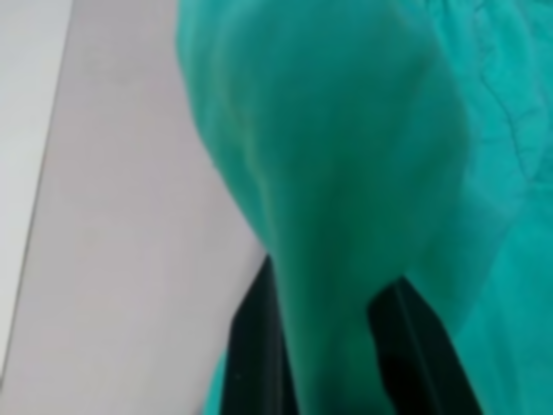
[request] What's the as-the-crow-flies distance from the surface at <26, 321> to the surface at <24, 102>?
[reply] 18.7 cm
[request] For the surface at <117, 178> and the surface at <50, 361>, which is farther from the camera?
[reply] the surface at <117, 178>
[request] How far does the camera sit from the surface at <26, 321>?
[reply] 23.3 cm
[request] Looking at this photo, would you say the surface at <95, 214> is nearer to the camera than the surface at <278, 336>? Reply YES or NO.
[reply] NO
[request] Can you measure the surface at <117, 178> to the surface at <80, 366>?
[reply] 11.5 cm
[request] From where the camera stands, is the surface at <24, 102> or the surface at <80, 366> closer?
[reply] the surface at <80, 366>
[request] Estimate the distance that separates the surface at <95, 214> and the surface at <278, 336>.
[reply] 22.1 cm
